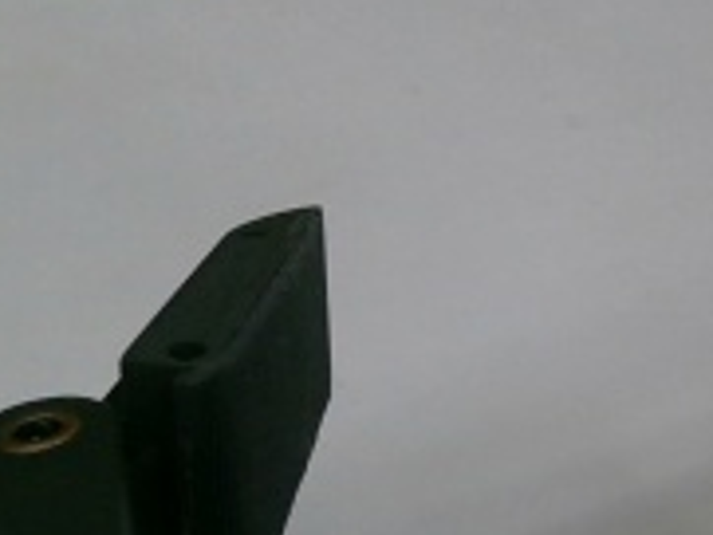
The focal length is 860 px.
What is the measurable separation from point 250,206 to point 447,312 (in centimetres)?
7.5

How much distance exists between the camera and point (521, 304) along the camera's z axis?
27.3 cm

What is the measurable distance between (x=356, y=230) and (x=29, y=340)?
0.101 metres

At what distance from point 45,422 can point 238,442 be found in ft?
0.051

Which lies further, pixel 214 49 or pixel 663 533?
pixel 214 49

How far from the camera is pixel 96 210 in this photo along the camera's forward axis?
286mm

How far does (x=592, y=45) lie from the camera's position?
1.216 ft

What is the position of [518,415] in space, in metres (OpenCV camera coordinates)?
(0.048, 0.043, 0.246)

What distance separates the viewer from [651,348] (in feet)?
0.868

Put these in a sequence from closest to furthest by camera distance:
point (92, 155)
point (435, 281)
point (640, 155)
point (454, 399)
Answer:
point (454, 399), point (435, 281), point (92, 155), point (640, 155)

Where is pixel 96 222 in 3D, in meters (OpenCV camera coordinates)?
(-0.079, -0.014, 0.283)

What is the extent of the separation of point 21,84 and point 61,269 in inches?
3.43

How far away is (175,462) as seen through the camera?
7.7 centimetres

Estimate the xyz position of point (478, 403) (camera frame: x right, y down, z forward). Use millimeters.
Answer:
(36, 40, 248)

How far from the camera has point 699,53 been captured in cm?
37.5

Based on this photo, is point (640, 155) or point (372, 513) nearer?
point (372, 513)

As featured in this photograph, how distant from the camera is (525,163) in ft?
1.038

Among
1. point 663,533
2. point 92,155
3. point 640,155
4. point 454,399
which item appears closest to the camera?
point 663,533

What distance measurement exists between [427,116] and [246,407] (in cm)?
26.3

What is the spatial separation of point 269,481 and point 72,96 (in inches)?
10.40

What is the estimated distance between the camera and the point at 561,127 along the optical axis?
0.331 metres

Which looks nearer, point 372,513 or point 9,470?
point 9,470

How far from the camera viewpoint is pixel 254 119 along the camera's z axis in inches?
12.58
